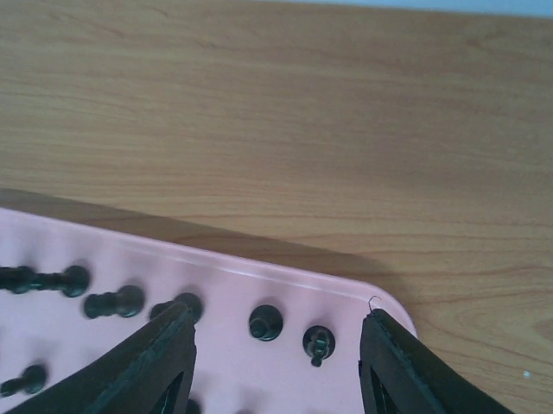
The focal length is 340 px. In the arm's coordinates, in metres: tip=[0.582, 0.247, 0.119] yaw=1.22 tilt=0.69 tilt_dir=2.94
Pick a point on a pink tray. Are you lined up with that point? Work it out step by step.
Pink tray: at (244, 374)
Going straight down, the gripper lands at: (302, 306)
Offset right in the image ≈ -0.032 m
Offset up in the image ≈ -0.037 m
Image right, in the arm's axes = (cos(yaw), sin(yaw)) = (cos(1.22), sin(1.22)) = (0.344, 0.939)
Image up, in the arm's axes = (-sin(yaw), cos(yaw)) = (-0.939, 0.344)
Move = offset right × image right + offset up × image up = -0.032 × (0.344, 0.939) + (-0.037) × (-0.939, 0.344) = (0.024, -0.043) m
Target = tip + move = (0.582, 0.247) + (0.024, -0.043) = (0.606, 0.204) m
Length of the move = √(0.024² + (-0.043)²) = 0.049 m
Lined up (within 0.02 m)? 0.049 ≥ 0.02, so no
